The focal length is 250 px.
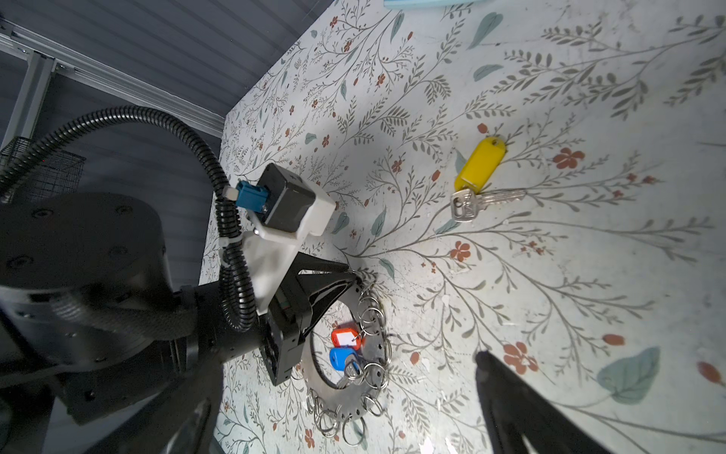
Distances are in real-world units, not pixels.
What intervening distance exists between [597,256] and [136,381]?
27.8cm

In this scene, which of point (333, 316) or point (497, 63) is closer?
point (497, 63)

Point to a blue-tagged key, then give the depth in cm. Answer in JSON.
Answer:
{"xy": [341, 360], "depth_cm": 27.4}

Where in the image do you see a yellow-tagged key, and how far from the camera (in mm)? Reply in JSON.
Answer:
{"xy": [479, 165], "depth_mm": 203}

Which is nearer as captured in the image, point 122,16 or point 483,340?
point 483,340

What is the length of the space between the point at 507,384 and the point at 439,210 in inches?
6.29

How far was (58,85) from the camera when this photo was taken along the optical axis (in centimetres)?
59.3

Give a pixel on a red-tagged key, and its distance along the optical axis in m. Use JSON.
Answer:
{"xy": [345, 337], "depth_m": 0.277}

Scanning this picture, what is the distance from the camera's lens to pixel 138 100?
2.260ft

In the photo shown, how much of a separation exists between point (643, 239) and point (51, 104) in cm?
98.6

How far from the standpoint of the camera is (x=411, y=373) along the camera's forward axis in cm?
22.0

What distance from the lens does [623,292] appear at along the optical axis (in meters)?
0.140

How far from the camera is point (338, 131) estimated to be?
13.90 inches

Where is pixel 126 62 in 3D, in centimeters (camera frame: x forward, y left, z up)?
(61.2, 53.9, 35.8)

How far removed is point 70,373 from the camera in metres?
0.131

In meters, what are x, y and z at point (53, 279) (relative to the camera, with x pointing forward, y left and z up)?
(0.097, 0.113, -0.021)

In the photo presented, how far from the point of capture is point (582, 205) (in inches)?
6.24

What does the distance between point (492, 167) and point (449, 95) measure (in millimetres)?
84

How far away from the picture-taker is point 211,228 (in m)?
0.688

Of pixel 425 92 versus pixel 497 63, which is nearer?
pixel 497 63
